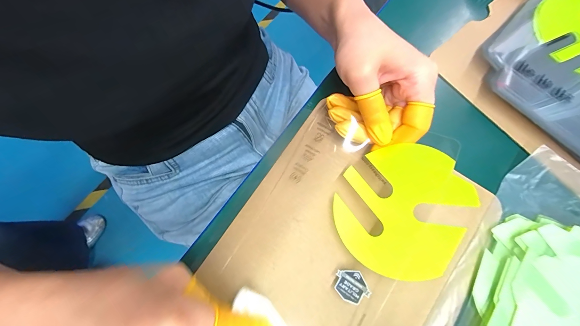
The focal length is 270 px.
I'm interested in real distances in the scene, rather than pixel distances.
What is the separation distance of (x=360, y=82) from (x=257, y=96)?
19.0 centimetres

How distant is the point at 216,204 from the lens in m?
0.38

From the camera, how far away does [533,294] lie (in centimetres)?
19.9

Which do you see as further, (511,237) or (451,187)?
(511,237)

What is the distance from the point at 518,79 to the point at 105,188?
1155 millimetres

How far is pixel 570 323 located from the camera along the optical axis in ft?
0.64

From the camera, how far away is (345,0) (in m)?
0.23

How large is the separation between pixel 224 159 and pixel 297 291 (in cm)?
21.9

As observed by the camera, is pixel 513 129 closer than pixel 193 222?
Yes

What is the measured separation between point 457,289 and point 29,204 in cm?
107.8

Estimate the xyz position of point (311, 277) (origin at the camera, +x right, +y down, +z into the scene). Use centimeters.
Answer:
(1.7, 9.1, 21.1)

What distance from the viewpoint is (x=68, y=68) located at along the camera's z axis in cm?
16.6

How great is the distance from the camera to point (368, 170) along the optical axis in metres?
0.22

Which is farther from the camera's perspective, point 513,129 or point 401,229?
point 513,129

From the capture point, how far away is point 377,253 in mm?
196

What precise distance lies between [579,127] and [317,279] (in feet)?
0.86

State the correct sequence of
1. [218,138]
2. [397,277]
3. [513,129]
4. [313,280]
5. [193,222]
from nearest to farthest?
[397,277]
[313,280]
[513,129]
[218,138]
[193,222]

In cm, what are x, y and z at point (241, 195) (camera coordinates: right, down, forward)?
(-4.2, 2.8, 23.1)

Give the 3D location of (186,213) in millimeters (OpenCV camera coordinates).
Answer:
(-144, 70, 369)

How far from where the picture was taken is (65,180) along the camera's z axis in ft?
2.96

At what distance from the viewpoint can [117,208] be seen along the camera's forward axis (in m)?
0.95

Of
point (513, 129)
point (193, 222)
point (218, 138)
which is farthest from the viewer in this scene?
point (193, 222)

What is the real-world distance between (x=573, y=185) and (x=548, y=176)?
18 mm
